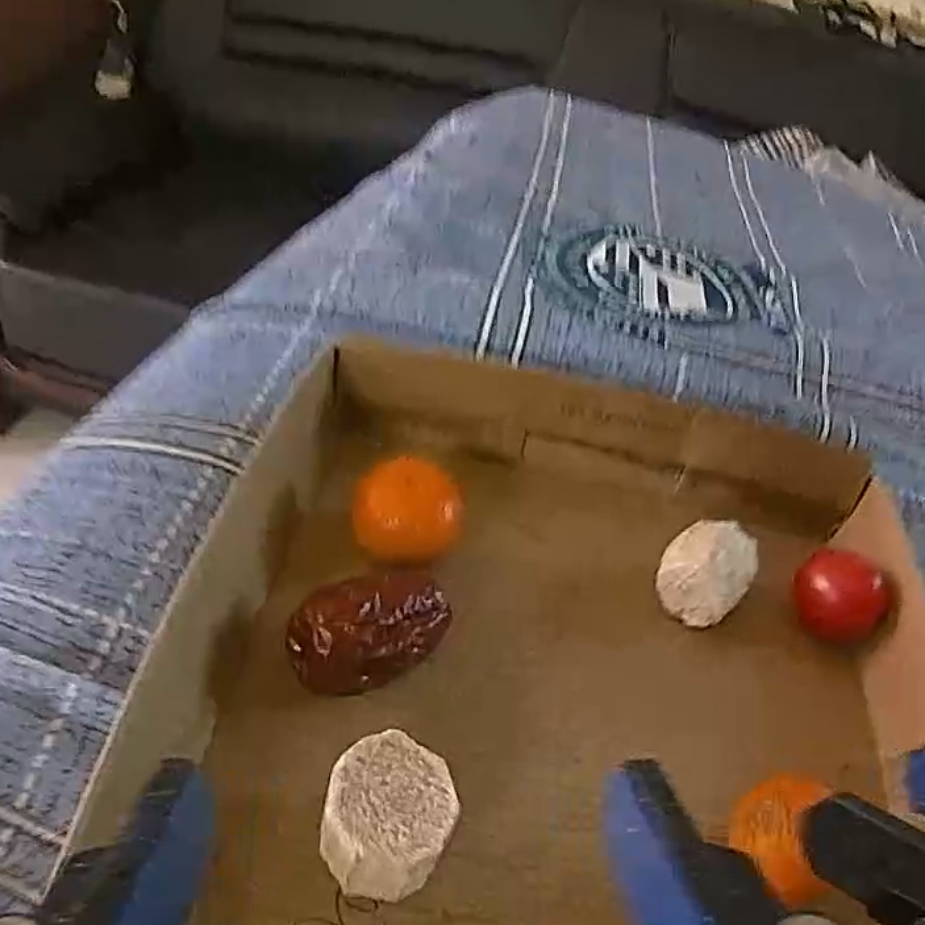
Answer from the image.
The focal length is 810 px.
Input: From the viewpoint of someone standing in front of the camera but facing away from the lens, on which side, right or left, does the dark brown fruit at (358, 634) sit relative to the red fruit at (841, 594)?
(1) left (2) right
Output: (1)
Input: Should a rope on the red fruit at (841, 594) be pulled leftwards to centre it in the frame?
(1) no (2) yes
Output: (2)
